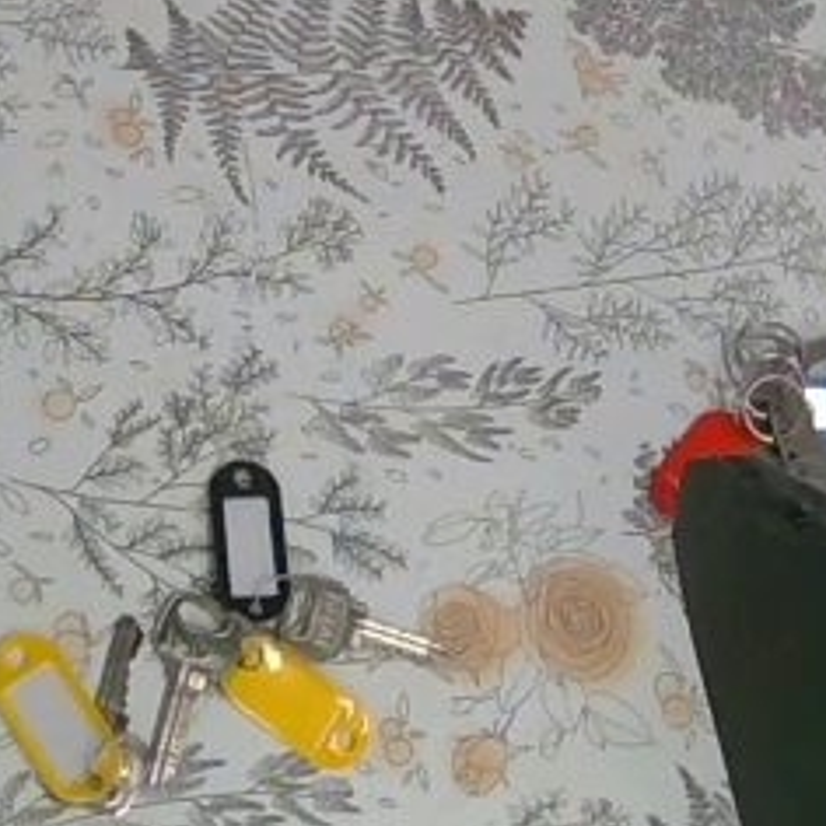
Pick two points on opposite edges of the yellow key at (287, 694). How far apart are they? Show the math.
Real size ≈ 4.7 cm
Endpoints: (238, 654), (362, 756)
Size in the image = sqrt((362 - 238)^2 + (756 - 654)^2) = 161 px
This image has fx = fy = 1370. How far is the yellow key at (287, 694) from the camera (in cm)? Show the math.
Distance from the camera = focal length * real size / size in the image = 1370 * 4.7 / 161 = 40.0 cm
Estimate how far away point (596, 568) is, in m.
0.438
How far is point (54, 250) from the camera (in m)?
0.414
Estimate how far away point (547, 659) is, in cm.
42.2
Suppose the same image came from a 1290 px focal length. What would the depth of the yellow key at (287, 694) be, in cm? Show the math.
Distance from the camera = focal length * real size / size in the image = 1290 * 4.7 / 161 = 37.7 cm
